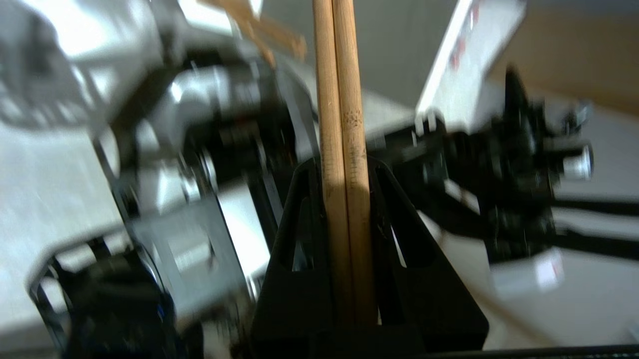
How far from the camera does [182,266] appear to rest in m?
0.452

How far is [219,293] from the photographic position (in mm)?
473

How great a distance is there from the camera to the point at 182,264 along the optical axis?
17.82 inches

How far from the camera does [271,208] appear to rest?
0.512 metres

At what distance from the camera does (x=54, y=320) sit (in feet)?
1.252

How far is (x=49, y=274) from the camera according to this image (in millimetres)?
385

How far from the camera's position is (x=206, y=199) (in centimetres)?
46.8

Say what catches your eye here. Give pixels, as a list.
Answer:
- chopsticks (341, 124)
